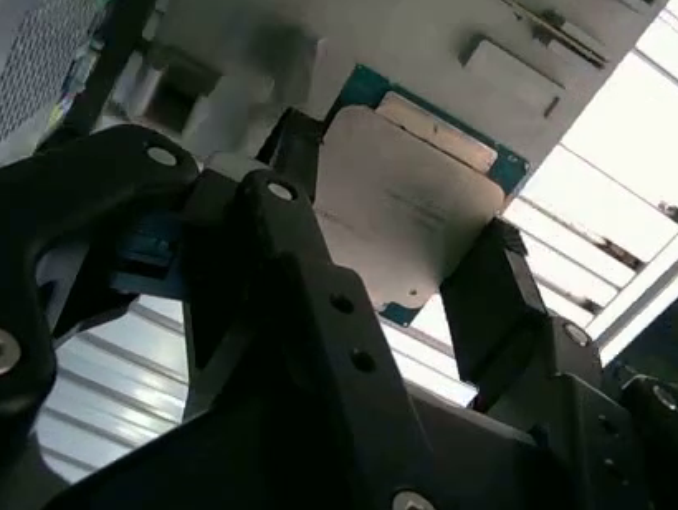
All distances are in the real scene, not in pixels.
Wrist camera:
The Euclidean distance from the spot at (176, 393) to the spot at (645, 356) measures 128.7 cm.
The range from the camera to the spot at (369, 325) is 8.8 cm.
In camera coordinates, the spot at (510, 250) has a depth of 14.5 cm.
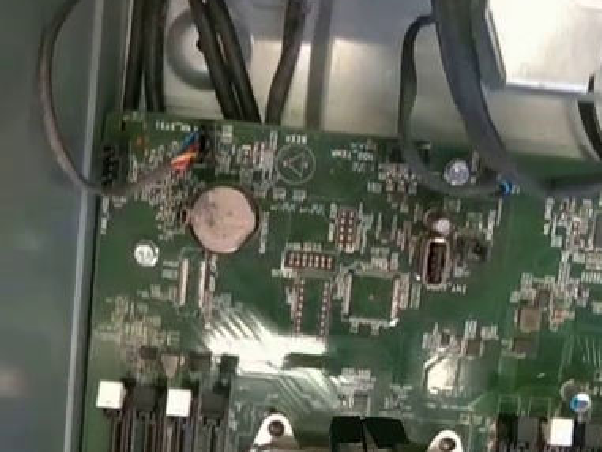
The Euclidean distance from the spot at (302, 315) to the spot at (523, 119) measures 9.9 cm.
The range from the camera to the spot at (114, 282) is 20.5 cm.
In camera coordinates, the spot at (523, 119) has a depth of 20.7 cm.
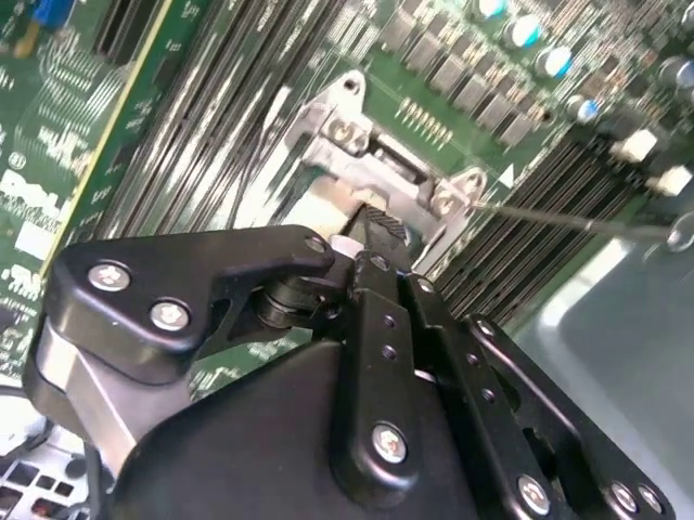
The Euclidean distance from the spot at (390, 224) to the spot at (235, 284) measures 7.8 cm.
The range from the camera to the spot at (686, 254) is 14.9 cm.
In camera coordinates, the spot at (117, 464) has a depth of 6.4 cm.
